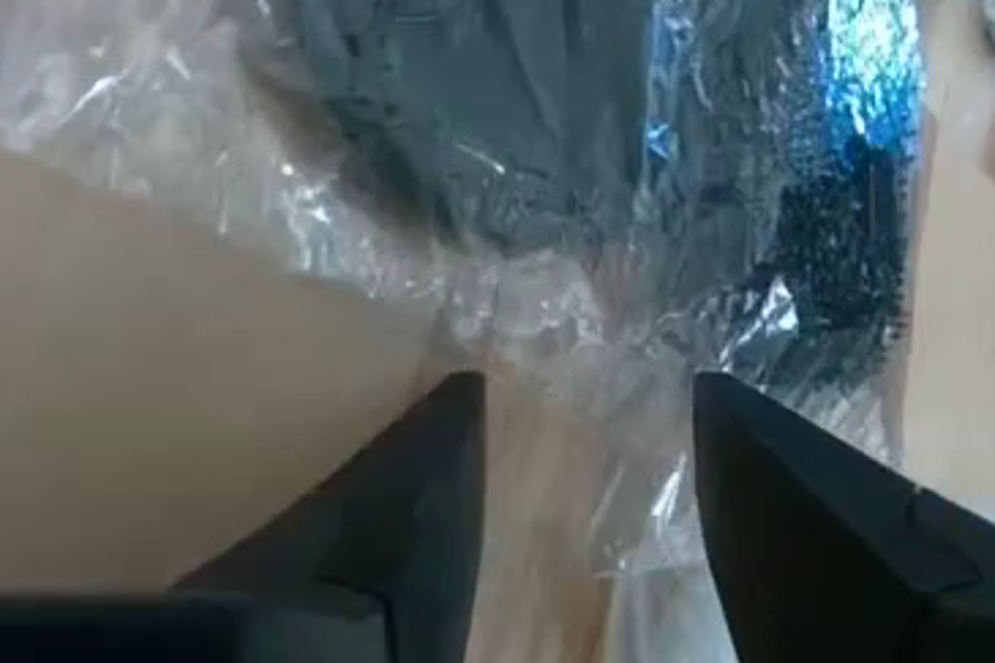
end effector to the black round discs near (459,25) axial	1.3 cm
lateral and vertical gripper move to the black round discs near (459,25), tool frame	1.8 cm to the left, 4.4 cm up
